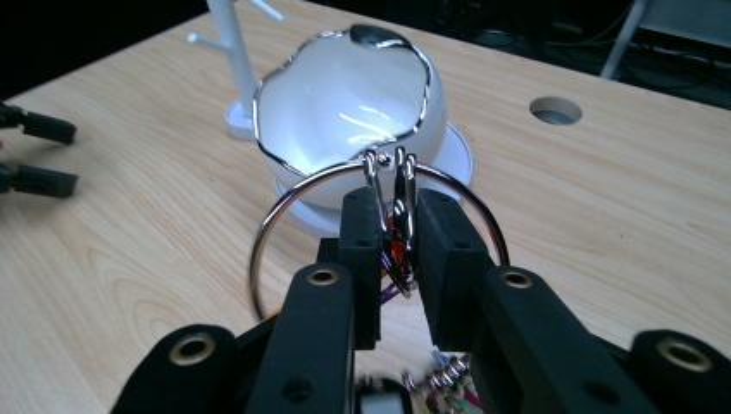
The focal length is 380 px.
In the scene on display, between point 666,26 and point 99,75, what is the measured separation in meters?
1.671

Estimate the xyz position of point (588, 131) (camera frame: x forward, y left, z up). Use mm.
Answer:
(350, -210, 70)

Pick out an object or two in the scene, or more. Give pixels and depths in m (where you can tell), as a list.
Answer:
- white stand (237, 57): 0.330 m
- key ring (409, 214)

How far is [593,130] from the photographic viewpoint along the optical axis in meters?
0.350

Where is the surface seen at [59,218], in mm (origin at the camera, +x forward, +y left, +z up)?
(318, 262, -10)

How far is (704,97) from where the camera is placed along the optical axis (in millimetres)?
1441

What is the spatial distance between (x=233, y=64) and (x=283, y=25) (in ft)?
0.855

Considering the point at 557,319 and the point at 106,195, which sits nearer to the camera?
the point at 557,319

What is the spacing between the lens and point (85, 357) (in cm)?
23.5

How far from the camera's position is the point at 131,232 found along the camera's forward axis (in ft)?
0.993

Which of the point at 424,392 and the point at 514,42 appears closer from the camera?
the point at 424,392

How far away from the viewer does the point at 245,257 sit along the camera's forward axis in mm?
278

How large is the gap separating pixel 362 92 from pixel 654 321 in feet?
0.750

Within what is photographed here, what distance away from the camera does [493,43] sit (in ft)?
5.844

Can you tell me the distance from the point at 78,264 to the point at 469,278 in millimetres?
320

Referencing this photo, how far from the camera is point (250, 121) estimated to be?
0.372m

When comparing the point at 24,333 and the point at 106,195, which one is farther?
the point at 106,195

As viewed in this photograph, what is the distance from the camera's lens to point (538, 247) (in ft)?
0.880
